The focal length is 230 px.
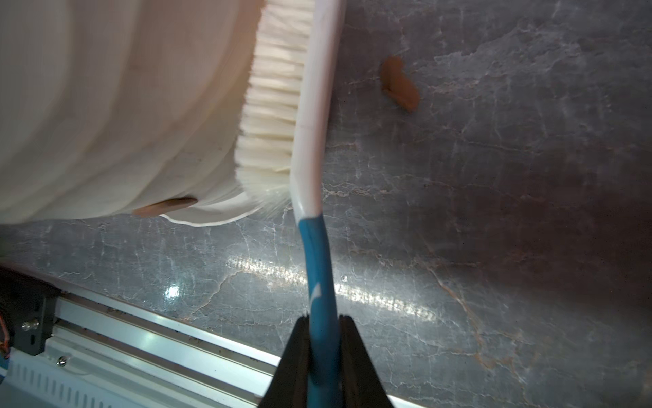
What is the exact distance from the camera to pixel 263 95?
0.08 metres

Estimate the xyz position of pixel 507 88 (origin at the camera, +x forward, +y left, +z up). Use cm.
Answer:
(17.0, -13.8, 7.9)

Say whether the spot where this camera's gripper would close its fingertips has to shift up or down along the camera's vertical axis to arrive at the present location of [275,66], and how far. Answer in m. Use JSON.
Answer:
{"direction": "up", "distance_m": 0.096}

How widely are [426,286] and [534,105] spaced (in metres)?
0.15

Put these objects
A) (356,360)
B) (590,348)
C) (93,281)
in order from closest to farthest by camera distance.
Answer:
(356,360) → (590,348) → (93,281)

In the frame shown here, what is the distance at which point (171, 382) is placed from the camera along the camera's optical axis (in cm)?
22.5

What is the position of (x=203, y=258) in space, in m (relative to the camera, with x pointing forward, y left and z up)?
(0.218, 0.113, -0.051)

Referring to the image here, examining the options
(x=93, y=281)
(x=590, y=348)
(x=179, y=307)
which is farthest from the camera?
(x=93, y=281)

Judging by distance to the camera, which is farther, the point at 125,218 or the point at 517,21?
the point at 125,218

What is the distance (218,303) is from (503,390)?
24.1cm

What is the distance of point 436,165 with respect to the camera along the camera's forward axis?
179 mm

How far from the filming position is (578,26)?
0.16 metres

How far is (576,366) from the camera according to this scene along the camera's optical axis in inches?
6.37

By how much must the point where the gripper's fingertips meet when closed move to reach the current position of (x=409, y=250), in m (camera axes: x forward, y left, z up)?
(0.088, -0.069, 0.014)

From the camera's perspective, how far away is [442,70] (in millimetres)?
178

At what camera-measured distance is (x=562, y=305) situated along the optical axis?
163mm

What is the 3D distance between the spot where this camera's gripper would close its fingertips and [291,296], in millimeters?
113

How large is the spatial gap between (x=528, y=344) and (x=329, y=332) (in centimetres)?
18.6

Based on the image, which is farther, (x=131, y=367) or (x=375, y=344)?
(x=131, y=367)

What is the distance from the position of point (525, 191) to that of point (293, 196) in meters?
0.18

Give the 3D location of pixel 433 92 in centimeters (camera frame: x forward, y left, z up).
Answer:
(18.0, -8.7, 8.0)

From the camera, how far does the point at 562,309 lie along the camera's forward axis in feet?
0.54

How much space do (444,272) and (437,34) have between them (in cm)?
17.4

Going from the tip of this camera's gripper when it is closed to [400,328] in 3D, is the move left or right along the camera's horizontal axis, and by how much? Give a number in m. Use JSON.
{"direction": "right", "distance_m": 0.063}

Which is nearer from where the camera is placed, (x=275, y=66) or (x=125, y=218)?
(x=275, y=66)

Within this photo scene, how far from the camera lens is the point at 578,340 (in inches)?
6.36
